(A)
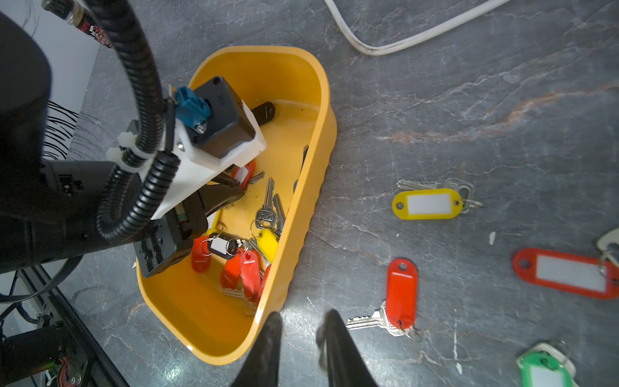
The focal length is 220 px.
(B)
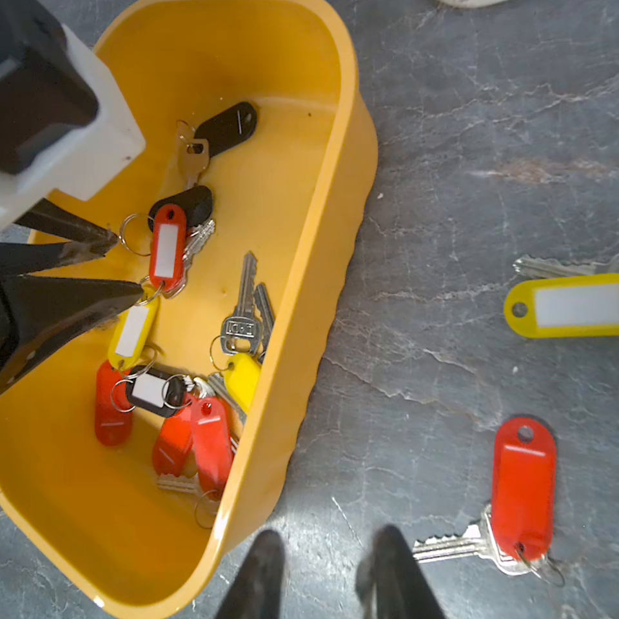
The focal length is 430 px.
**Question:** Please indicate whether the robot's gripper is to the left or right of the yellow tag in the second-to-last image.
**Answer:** left

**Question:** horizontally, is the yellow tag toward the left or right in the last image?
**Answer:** right

